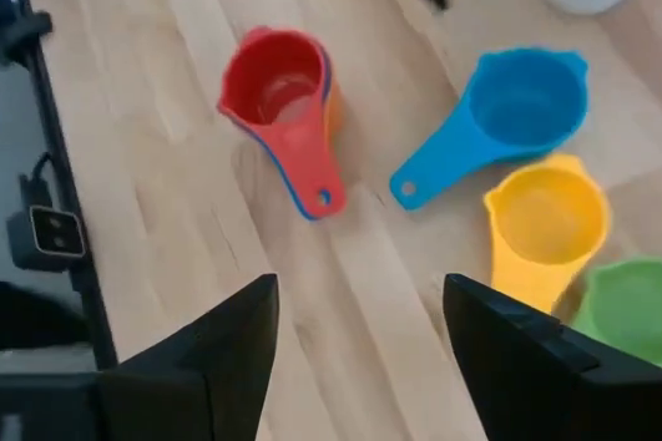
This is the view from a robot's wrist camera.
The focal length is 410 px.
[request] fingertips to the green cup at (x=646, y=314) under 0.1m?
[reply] no
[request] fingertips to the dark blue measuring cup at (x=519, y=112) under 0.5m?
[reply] yes
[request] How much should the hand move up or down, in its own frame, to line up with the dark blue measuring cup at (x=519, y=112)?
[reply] 0.027m up
